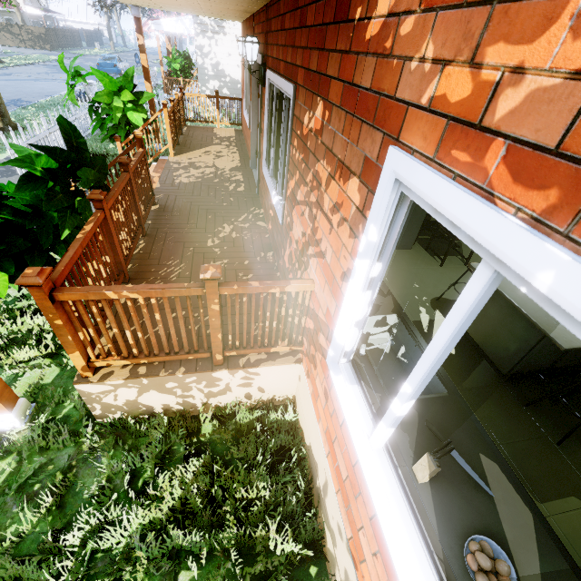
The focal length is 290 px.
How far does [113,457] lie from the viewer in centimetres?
273

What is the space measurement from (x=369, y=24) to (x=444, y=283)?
11.8 ft

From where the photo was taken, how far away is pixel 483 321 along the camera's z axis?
121 inches

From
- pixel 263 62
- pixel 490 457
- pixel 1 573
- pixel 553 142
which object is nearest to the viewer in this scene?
pixel 553 142

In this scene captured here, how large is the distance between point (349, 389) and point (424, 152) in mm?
1315

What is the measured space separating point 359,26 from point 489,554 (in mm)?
2386

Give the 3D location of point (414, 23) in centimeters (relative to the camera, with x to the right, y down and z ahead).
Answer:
(44, -95, 103)

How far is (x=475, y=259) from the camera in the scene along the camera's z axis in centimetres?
483

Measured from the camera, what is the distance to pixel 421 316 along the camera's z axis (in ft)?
11.8

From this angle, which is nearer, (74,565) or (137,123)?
(74,565)

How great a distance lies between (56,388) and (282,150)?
12.3 feet

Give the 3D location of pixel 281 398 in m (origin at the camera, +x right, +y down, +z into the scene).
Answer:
(-0.10, 1.22, 3.26)

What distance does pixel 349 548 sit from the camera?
184 cm

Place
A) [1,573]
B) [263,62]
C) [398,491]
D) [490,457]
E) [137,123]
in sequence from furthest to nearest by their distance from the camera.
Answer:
[137,123]
[263,62]
[1,573]
[490,457]
[398,491]

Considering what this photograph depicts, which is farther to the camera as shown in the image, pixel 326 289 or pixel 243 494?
pixel 243 494

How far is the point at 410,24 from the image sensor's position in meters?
1.05

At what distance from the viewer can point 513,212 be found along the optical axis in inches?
27.6

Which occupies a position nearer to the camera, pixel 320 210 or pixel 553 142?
pixel 553 142

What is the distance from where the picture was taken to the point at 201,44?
1466 centimetres

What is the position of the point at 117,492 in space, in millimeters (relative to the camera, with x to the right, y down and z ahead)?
(-1509, 1763, 2535)

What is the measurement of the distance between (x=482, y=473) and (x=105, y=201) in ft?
12.4

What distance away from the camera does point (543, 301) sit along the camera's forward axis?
0.65 m

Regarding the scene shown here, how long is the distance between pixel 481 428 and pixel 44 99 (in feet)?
72.2
